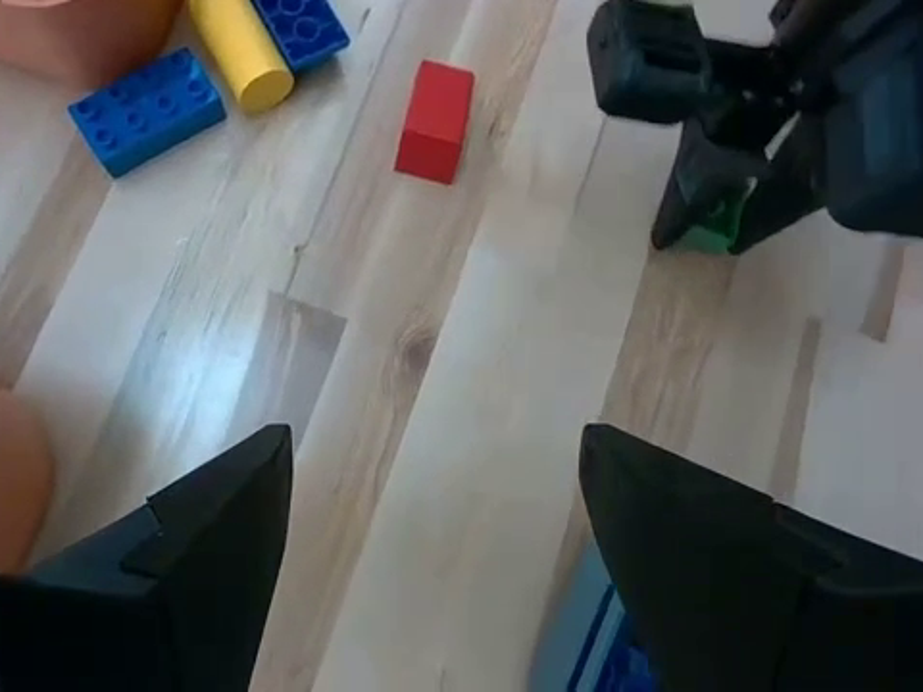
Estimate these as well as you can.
Would the small blue block at pixel (137, 116) be on the left or right hand side of a person facing the camera head-on?
right

To narrow the gap between the red block at pixel (437, 118) and the yellow cylinder at pixel (249, 66) by nudging only the yellow cylinder at pixel (249, 66), which side of the yellow cylinder at pixel (249, 66) do you touch, left or right, in the camera's view?
left

If something struck the small blue block at pixel (137, 116) on its left as seen in the photo, would the small blue block at pixel (137, 116) move toward the edge or the middle of the frame?
the middle

Is the x-value of the red block at pixel (437, 118) larger than that of the yellow cylinder at pixel (249, 66) in the image?
yes

